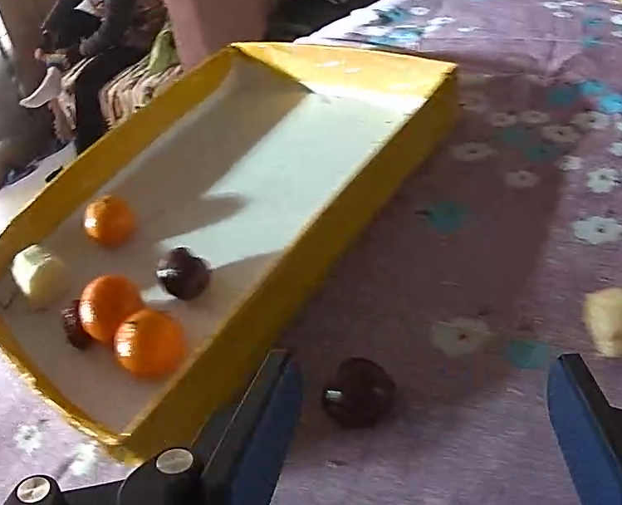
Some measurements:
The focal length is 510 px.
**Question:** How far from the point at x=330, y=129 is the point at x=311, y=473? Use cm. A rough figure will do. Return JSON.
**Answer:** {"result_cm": 26}

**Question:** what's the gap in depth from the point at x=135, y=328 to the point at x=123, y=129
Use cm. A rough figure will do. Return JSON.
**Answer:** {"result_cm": 15}

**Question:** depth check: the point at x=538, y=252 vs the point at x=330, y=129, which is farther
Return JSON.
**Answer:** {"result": "point at x=330, y=129"}

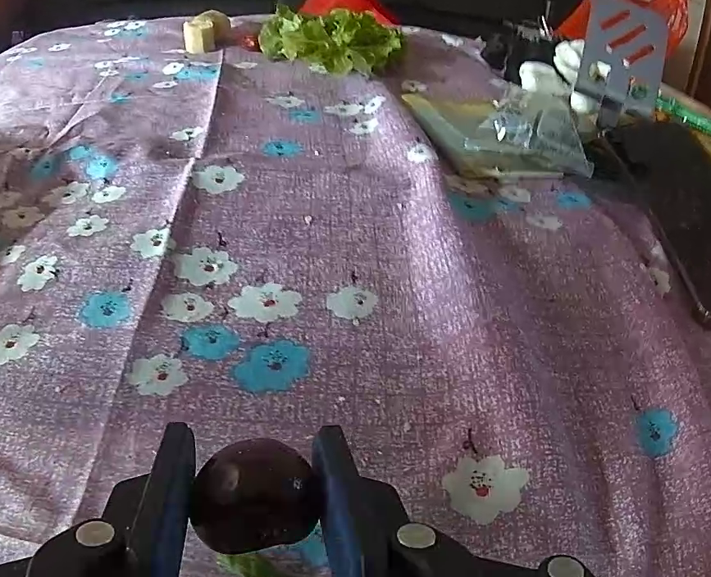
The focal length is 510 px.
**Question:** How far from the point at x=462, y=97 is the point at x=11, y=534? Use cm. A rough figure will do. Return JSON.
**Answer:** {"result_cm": 40}

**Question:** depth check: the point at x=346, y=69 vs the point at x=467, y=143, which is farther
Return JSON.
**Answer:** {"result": "point at x=346, y=69"}

